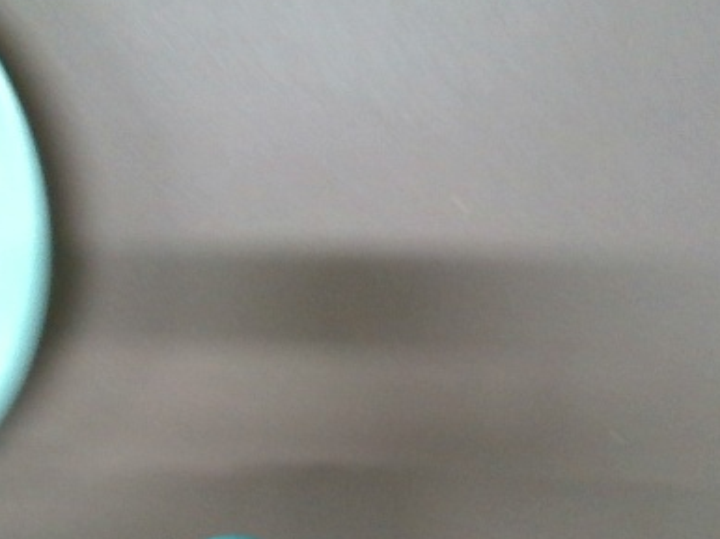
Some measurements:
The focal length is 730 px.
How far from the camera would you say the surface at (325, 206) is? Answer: About 223 mm.
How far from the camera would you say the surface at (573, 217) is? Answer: About 227 mm.
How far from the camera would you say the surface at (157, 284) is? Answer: About 224 mm.
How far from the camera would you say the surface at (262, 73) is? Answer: About 215 mm.
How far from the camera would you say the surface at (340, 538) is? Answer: About 241 mm.
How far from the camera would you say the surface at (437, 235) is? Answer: About 226 mm.
